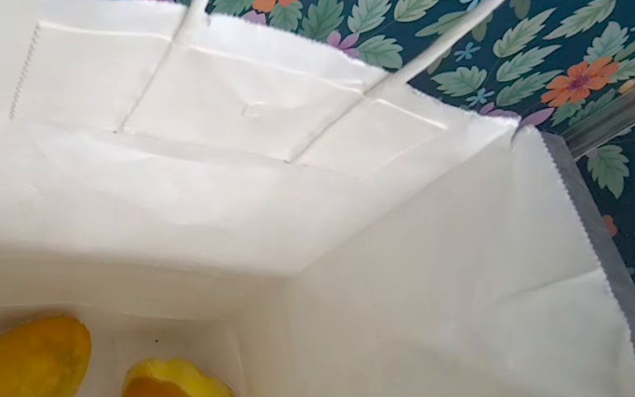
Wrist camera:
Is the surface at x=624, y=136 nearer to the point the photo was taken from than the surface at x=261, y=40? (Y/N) N.
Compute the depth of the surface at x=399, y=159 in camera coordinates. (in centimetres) 23.9
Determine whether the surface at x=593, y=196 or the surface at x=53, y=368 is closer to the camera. surface at x=53, y=368
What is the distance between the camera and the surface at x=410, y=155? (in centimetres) 24.0
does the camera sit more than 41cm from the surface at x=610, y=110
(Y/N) Y.
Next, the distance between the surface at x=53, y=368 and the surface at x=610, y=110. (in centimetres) 91.7
